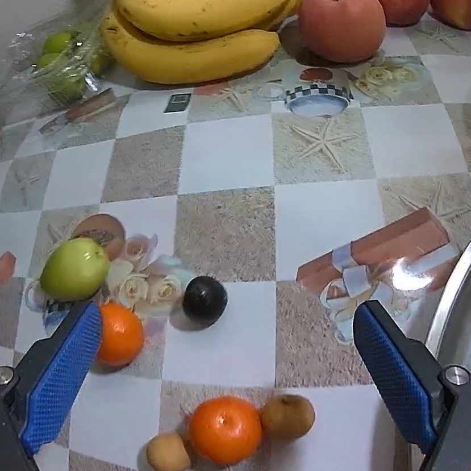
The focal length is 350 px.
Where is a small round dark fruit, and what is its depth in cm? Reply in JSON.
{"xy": [203, 296], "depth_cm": 18.4}
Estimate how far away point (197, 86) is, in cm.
29.3
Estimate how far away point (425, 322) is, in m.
0.16
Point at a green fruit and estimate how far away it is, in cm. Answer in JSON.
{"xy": [74, 274], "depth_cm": 20.5}
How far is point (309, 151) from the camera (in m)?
0.23
